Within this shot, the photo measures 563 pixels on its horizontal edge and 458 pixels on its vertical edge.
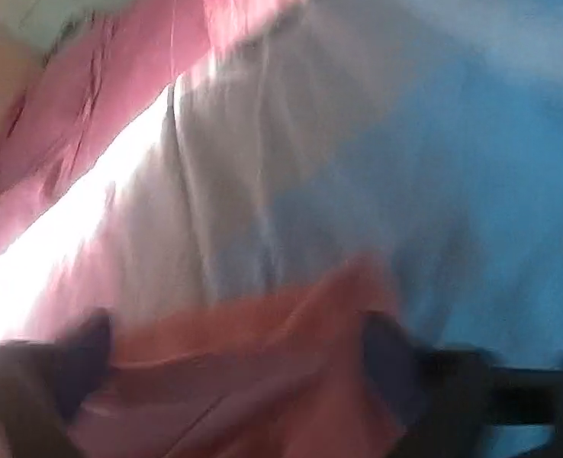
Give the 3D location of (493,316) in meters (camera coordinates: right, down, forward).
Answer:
(0.057, 0.024, 0.144)

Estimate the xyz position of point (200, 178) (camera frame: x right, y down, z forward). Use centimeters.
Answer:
(-3.4, -2.1, 23.6)

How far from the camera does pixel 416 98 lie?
203 mm

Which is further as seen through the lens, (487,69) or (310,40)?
(310,40)

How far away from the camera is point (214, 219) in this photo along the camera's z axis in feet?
0.708

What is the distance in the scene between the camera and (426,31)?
215 millimetres

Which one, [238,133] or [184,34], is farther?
[184,34]

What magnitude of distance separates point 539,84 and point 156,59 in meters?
1.183

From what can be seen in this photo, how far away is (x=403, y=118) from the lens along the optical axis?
0.203m

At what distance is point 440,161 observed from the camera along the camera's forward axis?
0.182 m

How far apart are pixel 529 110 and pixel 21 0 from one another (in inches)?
97.90

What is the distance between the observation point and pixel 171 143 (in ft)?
0.877

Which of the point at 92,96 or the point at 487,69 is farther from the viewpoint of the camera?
the point at 92,96

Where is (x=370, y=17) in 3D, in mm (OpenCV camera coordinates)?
(42, -96, 247)

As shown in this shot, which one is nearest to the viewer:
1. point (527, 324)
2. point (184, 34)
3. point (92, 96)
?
point (527, 324)

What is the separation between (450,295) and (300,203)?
5.6cm

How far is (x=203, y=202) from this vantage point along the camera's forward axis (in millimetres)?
228

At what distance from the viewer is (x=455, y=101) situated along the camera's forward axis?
0.619ft

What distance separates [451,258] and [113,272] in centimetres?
15.0

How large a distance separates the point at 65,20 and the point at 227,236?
7.916ft

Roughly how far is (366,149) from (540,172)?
0.197 feet

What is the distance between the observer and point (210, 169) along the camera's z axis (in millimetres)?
239

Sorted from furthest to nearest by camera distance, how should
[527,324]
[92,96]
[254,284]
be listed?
[92,96]
[254,284]
[527,324]
